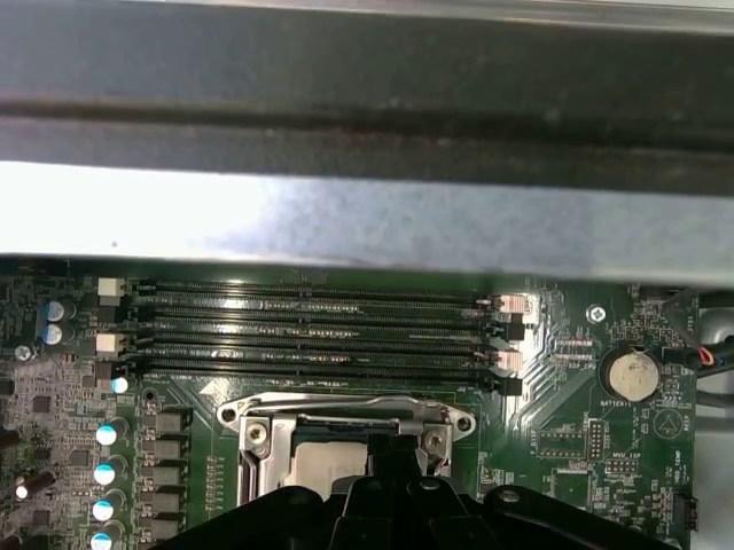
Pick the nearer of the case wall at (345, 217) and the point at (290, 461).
case wall at (345, 217)

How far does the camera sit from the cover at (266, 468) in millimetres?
175

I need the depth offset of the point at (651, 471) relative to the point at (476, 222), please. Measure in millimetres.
150

